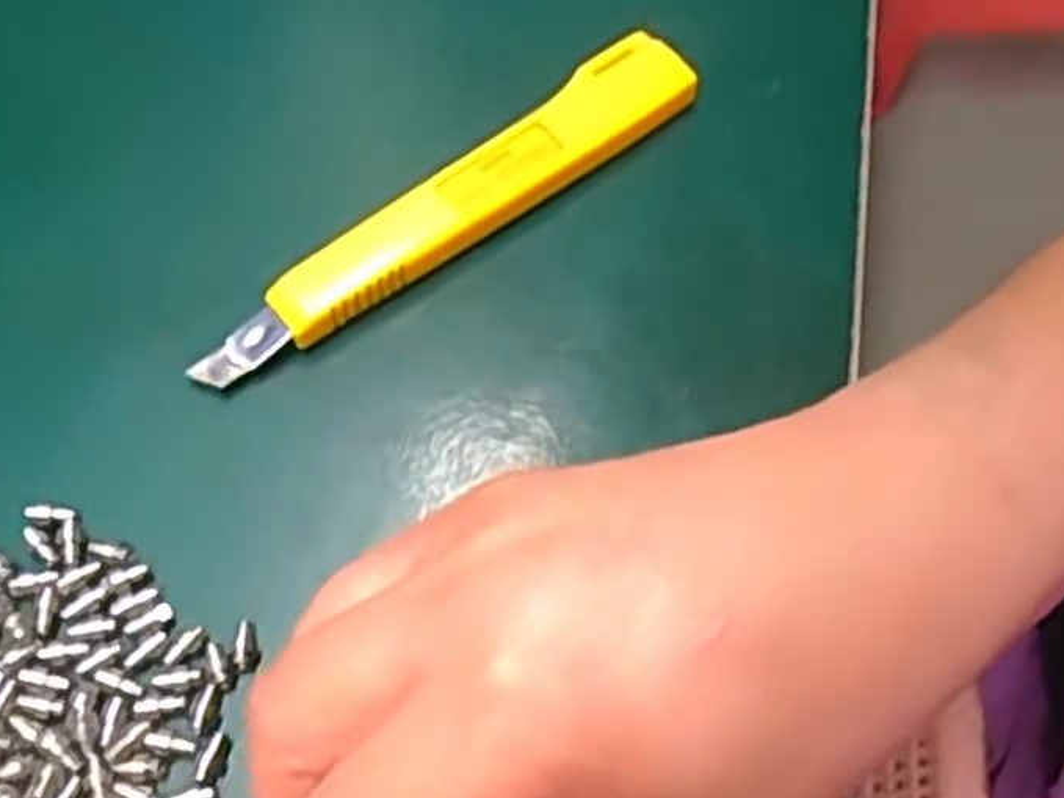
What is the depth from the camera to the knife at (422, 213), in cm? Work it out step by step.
Edge pixels: (202, 385), (682, 54)
Actual size parallel to the image plane: about 13.4 cm
Apparent size = sqrt((682 - 202)^2 + (385 - 54)^2) = 583 px
Focal length: about 1200 px
Distance from the camera = focal length * actual size / apparent size = 1200 * 13.4 / 583 = 27.6 cm
